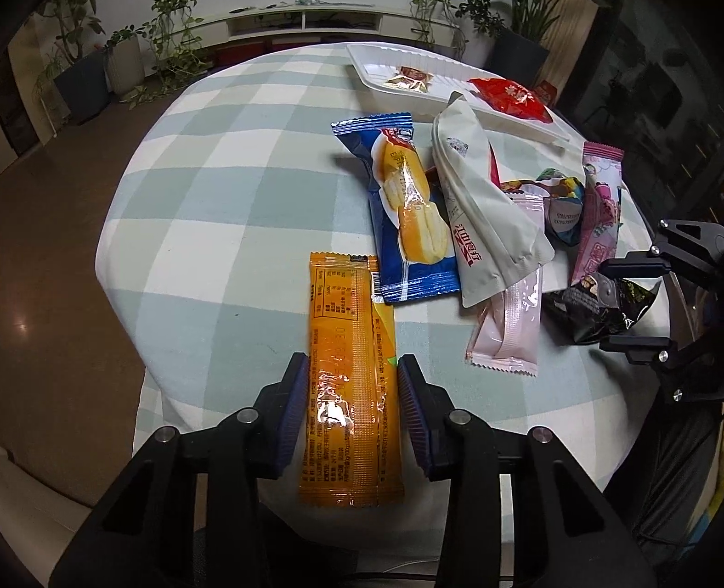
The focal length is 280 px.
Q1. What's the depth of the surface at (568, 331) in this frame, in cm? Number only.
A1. 14.6

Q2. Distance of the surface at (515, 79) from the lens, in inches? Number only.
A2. 58.9

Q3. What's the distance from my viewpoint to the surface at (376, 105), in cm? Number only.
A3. 23.5

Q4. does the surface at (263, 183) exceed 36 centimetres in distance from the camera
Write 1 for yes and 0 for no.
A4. 0

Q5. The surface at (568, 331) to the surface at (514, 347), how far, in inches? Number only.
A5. 2.2

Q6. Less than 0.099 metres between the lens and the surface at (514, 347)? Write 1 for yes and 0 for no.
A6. 0

